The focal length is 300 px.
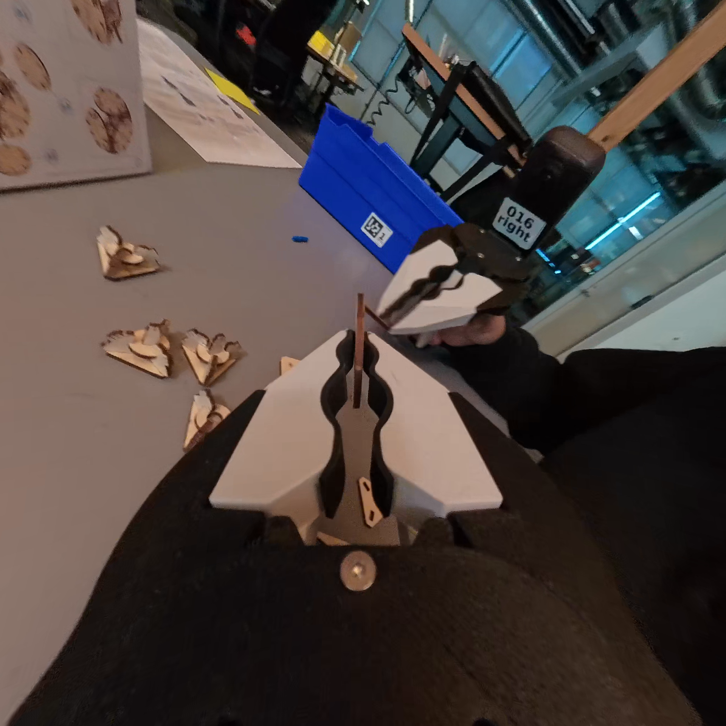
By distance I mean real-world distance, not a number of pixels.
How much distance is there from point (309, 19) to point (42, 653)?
103.44 inches

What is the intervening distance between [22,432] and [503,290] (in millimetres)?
273

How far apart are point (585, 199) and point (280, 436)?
20.812 feet

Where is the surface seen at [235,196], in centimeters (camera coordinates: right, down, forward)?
(-13.1, -17.2, 31.5)

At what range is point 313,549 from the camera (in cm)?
5.3

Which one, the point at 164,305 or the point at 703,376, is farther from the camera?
the point at 703,376

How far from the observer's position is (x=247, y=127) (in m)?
0.451

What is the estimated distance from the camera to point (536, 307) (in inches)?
171.32

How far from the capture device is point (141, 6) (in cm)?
208.4

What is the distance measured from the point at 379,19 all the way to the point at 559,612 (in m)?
7.400

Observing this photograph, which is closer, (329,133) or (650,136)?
(329,133)

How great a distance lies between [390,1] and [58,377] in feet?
24.098

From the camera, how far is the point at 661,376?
1.036ft

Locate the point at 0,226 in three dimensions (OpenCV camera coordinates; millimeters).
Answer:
(-183, -69, 154)

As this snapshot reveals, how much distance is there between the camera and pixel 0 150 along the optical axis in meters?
0.156

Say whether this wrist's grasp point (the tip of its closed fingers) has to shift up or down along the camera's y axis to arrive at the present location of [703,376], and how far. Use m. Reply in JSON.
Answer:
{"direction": "down", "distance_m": 0.027}

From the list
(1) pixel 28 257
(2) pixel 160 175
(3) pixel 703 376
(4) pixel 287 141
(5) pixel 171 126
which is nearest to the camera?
(1) pixel 28 257

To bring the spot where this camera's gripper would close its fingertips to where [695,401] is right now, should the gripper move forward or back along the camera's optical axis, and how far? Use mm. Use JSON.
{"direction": "forward", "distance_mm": 119}

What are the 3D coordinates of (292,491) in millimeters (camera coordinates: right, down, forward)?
(-15, 28, 66)

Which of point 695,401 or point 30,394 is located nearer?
point 30,394

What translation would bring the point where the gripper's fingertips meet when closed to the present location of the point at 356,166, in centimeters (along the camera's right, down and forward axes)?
(-0.9, -24.6, 25.2)

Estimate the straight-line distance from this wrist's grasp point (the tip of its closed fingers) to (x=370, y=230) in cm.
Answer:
34.4

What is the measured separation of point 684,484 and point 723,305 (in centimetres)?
317.7

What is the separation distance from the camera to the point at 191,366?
171 millimetres

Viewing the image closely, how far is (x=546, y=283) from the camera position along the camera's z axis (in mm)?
4501

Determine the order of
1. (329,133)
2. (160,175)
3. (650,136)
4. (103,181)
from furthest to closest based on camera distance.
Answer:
1. (650,136)
2. (329,133)
3. (160,175)
4. (103,181)

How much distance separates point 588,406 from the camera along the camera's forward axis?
1.185 feet
